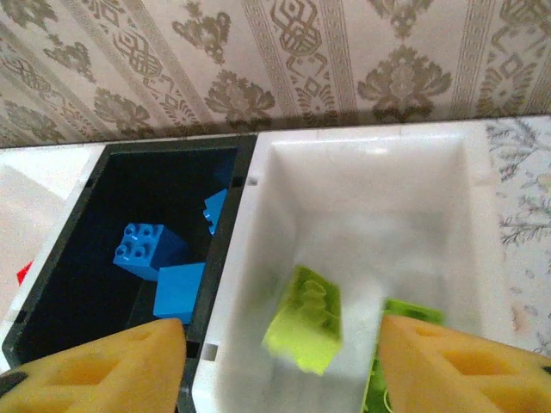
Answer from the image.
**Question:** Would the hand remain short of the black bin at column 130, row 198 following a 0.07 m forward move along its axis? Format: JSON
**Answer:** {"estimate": true}

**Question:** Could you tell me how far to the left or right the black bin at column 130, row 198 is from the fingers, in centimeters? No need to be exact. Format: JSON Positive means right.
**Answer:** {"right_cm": -11}

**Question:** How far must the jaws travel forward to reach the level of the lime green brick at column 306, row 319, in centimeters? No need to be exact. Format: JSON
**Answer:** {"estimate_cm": 5}

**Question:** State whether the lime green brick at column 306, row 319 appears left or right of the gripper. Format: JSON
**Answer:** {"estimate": "right"}

